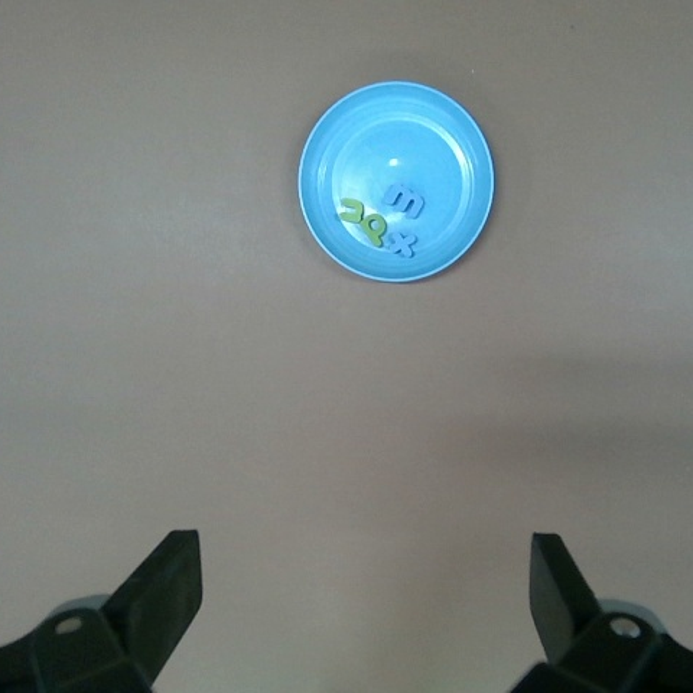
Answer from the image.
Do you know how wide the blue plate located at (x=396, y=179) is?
Approximately 20.0 cm

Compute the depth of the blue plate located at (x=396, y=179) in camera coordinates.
Approximately 58.7 cm

